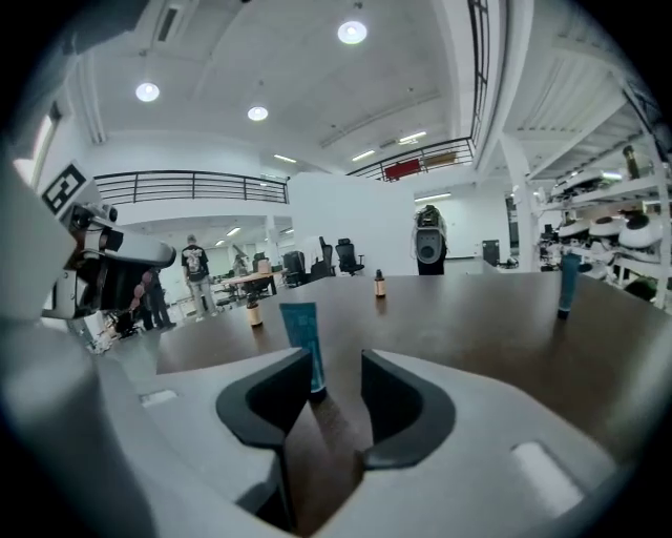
[request] What's the depth to the spot at 359,220?
[reply] About 3.86 m
[request] Tell me the distance from the viewpoint to the spot at 261,148.
[reply] About 4.52 m
[request] I'd like the distance from the camera to the spot at 352,334.
[reply] About 0.27 m
[request] The spot at 211,192 — depth?
[reply] About 3.35 m
